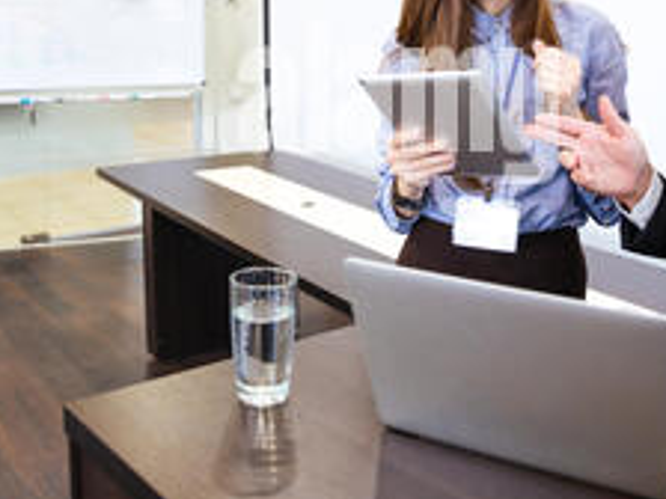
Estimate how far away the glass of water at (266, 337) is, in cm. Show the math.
Edge pixels: (262, 266), (262, 409)
Physical span ≈ 18.2 cm
Span in pixels = 409 − 266 = 143 px
Focal length ≈ 870 px
Distance from the camera = focal length × physical span ÷ span in pixels = 870 × 18.2 ÷ 143 = 110.7 cm
